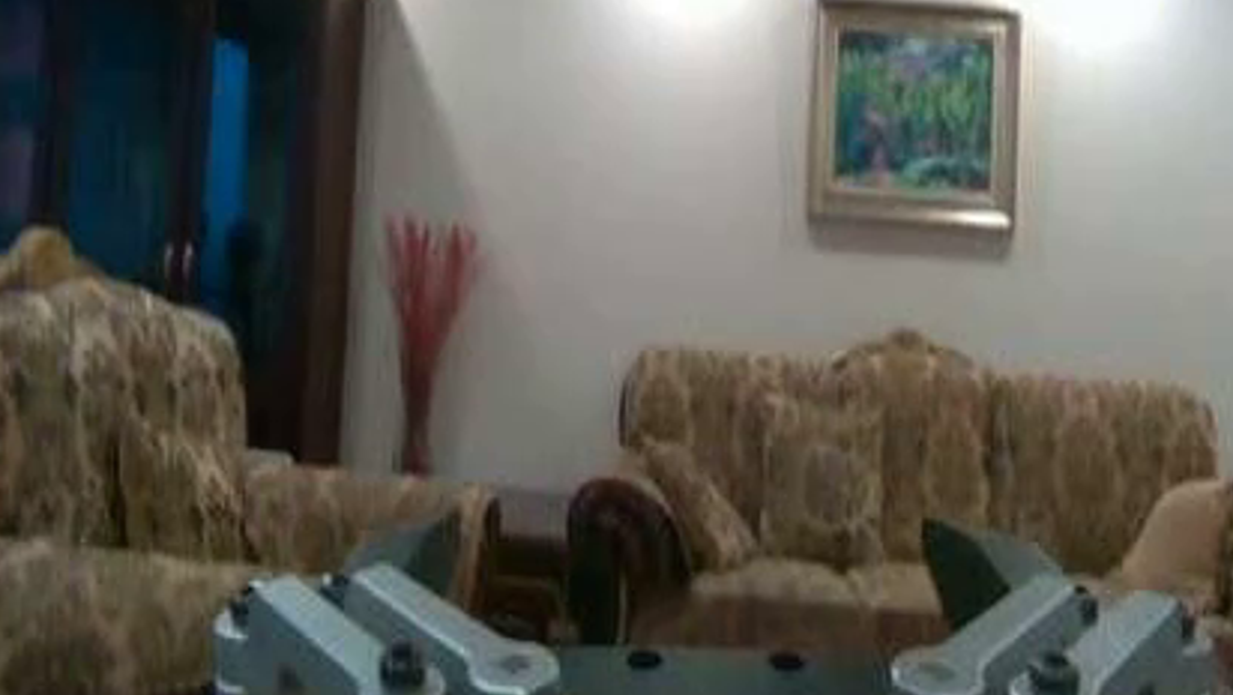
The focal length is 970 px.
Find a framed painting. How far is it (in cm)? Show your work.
Position in the image: (914, 109)
Endpoints: (808, 118), (1014, 130)
Size in the image = √((1014 - 808)² + (130 - 118)²) = 206 px
Actual size ≈ 78.5 cm
Depth = focal length · actual size / size in the image = 970 · 78.5 / 206 = 369.6 cm
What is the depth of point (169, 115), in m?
3.524
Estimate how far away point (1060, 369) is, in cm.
365.0
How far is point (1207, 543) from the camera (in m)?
2.873
